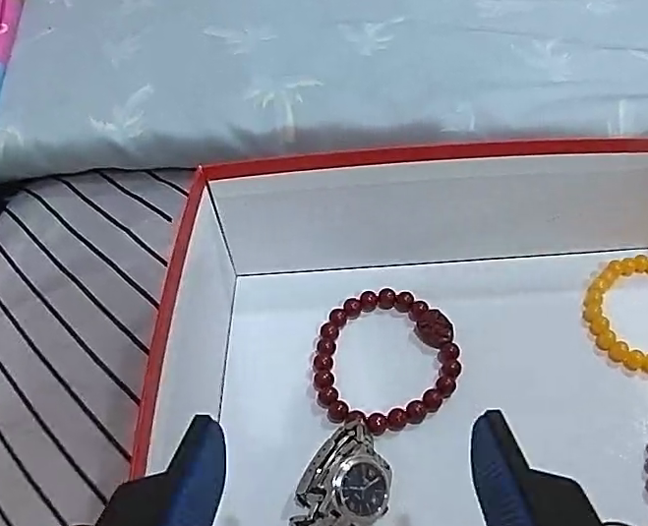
Depth-wise, of the point at (498, 156) and the point at (67, 32), the nearer is the point at (498, 156).
The additional distance from the camera to the point at (97, 377), beyond the point at (518, 505), is sixteen centimetres.
The point at (38, 437) appears at a camera distance of twenty-three centimetres.
The point at (498, 156) and the point at (148, 316) sit about seventeen centimetres from each other.
The point at (148, 316) lies at roughly twenty-seven centimetres from the camera.
Looking through the camera, the point at (565, 136) is about twenty-eight centimetres away.
